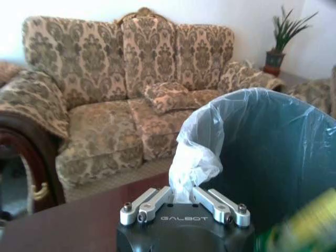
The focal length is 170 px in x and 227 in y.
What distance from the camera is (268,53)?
252.3cm

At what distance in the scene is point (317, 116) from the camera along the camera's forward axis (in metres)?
0.221

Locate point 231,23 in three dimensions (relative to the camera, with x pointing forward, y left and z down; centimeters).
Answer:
(226.9, -81.5, -102.6)

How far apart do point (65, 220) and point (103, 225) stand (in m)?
0.152

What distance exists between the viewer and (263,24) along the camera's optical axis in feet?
8.163

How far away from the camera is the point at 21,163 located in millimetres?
1006

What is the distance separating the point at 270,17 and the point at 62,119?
9.305ft

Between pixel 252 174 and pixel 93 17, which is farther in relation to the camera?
pixel 93 17

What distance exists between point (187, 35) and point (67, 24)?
3.583 feet

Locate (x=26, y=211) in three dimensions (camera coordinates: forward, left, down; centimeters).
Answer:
(121.2, 102.8, 45.4)

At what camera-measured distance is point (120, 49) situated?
1.567 m

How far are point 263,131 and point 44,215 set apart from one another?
0.794 m

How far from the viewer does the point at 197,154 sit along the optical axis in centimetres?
18.5

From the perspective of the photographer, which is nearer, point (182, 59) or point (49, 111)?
point (49, 111)

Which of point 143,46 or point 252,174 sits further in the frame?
point 143,46

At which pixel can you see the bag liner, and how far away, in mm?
(195, 157), 184 mm

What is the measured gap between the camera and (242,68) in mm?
1845

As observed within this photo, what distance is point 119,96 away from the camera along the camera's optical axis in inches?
63.77
